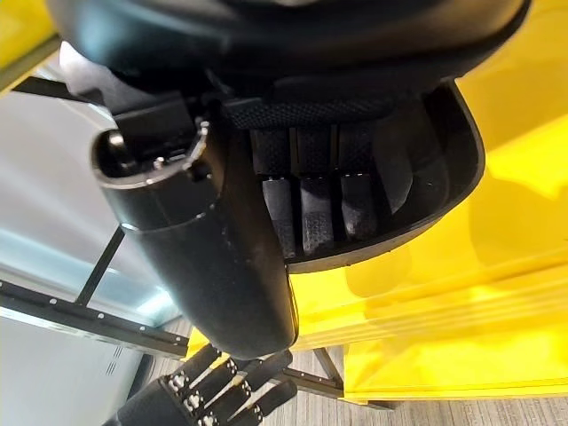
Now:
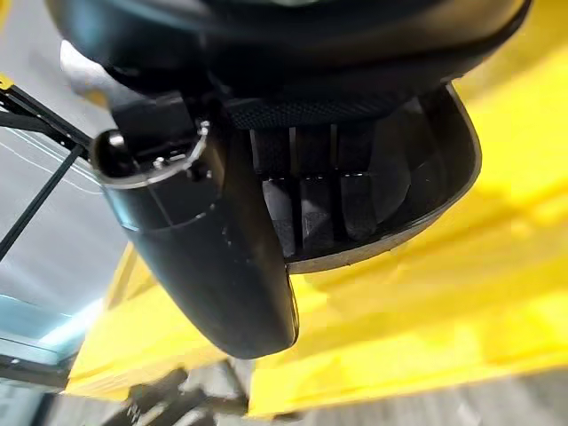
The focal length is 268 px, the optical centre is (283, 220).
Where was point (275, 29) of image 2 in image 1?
on the gripper
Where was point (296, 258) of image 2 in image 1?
on the gripper
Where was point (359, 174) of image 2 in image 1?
moved
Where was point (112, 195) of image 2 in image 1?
on the gripper
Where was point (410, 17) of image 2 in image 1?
on the gripper
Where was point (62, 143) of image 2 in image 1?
hidden
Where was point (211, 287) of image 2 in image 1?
on the gripper
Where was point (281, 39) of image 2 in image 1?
on the gripper
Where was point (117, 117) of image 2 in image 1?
on the gripper
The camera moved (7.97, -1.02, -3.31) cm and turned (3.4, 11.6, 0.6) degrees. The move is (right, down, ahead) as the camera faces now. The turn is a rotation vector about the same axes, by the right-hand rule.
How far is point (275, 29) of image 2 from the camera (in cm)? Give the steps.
Same point in image 1: it moves with the camera, so can't triangulate
Estimated depth ≈ 4.7 cm
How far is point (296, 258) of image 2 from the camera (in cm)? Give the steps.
Same point in image 1: it moves with the camera, so can't triangulate
Estimated depth ≈ 10.3 cm
